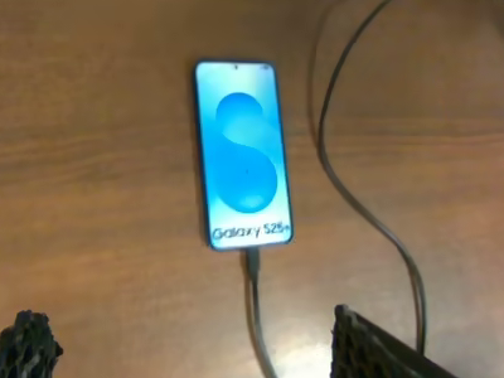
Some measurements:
Operator: Length of the phone located at 243,169 (longest side), in cm? Format: JSON
Robot: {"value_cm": 15.6}
